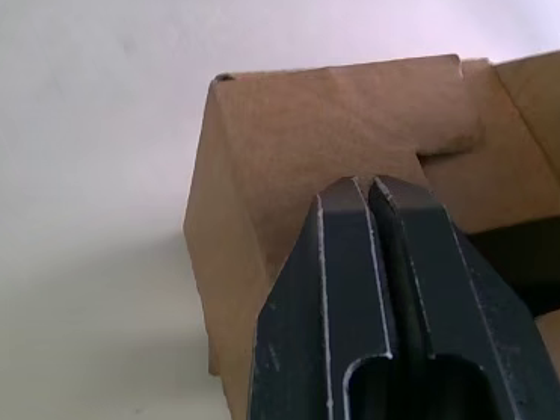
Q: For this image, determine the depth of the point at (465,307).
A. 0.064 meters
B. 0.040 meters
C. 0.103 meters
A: A. 0.064 meters
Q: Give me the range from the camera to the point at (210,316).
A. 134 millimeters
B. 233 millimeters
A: A. 134 millimeters
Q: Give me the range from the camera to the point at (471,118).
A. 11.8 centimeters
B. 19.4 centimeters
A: A. 11.8 centimeters
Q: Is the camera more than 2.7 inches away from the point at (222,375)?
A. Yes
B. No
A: A. Yes
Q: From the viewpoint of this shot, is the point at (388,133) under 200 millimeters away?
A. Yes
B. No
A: A. Yes
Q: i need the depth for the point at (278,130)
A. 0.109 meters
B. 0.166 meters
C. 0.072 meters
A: A. 0.109 meters
